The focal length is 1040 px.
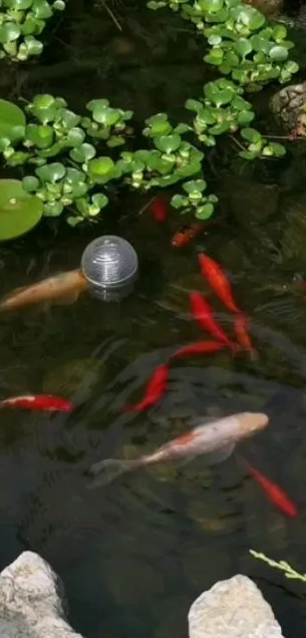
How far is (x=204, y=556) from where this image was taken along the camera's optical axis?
4168 mm

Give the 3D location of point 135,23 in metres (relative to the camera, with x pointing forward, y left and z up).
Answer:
(7.20, 0.12, 2.04)

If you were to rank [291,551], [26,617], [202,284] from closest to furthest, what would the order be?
[26,617] < [291,551] < [202,284]

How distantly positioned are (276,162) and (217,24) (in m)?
1.40

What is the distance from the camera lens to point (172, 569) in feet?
13.5

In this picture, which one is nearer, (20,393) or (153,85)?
(20,393)

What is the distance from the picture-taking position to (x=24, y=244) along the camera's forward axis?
5.54 meters

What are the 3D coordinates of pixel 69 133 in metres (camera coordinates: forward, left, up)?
(5.94, 0.48, 1.06)

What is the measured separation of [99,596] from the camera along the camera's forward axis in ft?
13.3

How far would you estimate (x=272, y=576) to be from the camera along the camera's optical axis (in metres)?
4.11

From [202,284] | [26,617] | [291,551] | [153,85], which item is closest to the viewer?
[26,617]

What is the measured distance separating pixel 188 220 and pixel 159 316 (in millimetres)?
715

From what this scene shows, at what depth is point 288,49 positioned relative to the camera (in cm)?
684

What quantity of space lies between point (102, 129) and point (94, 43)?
1.18 m

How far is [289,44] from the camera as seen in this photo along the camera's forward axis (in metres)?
6.71

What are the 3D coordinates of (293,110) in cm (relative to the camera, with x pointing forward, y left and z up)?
(628, -85, 126)

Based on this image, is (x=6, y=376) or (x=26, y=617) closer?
(x=26, y=617)

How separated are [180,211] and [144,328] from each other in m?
0.86

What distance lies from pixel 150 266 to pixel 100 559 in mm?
1782

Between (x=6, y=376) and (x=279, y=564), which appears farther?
(x=6, y=376)

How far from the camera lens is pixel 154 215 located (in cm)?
566

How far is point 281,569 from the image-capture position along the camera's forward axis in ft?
13.5

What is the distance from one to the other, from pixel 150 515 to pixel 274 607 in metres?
0.64
